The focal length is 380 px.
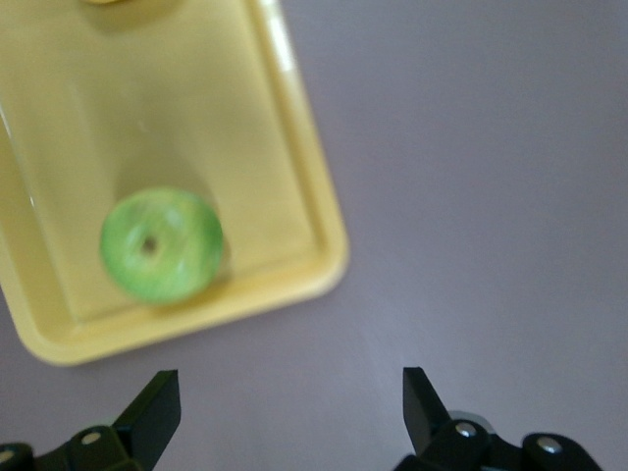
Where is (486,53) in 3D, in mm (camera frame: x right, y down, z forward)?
(138, -149, 306)

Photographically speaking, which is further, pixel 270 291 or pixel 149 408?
pixel 270 291

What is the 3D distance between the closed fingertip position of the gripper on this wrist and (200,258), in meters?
0.12

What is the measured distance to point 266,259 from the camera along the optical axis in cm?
31.4

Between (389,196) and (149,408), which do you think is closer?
(149,408)

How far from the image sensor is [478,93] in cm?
30.8

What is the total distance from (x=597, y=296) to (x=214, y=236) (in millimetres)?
317

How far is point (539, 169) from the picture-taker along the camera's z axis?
31.1 centimetres

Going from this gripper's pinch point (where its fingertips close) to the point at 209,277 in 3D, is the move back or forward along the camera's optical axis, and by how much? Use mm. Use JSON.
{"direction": "forward", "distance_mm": 100}

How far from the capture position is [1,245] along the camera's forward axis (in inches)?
11.24

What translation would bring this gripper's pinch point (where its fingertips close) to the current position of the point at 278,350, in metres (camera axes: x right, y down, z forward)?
(-0.021, 0.036, 0.157)

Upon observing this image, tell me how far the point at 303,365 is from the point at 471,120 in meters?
0.25

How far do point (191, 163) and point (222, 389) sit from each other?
0.19m

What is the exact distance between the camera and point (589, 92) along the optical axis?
308mm

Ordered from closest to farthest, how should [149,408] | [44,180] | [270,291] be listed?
[149,408] < [270,291] < [44,180]

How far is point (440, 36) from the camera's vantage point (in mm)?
305

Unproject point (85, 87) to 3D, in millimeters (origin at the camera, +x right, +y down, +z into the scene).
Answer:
(-188, -122, 306)

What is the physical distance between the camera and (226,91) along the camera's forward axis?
30.7 centimetres

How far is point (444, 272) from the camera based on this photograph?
31.6 centimetres

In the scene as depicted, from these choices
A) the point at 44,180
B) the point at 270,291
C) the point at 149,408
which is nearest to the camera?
the point at 149,408

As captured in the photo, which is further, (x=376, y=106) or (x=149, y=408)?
(x=376, y=106)

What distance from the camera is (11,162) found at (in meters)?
0.31

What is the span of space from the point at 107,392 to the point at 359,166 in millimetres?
288

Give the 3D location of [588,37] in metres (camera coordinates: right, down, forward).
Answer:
(0.220, -0.162, 0.305)

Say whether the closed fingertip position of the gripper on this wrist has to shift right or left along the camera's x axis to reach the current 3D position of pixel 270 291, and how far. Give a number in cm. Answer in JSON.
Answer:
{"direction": "left", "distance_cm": 2.4}

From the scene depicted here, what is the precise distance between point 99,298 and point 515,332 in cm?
35.2

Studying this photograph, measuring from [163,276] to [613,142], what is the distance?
365mm
